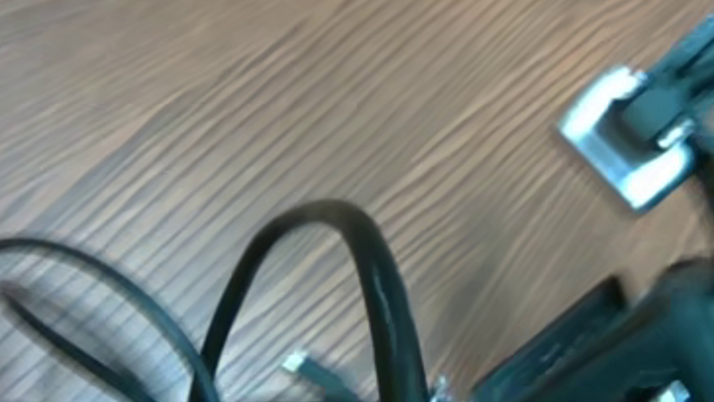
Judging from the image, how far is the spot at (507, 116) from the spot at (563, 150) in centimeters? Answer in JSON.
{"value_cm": 4.6}
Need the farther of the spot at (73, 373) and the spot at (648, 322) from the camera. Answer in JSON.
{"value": "spot at (73, 373)"}
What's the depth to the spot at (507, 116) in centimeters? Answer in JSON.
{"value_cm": 43.4}
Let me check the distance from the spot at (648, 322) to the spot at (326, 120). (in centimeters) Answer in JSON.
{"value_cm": 28.9}
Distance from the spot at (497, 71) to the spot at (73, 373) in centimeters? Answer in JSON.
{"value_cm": 32.5}
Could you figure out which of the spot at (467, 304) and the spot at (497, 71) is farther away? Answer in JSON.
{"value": "spot at (497, 71)"}
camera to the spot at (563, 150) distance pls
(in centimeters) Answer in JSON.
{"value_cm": 43.2}
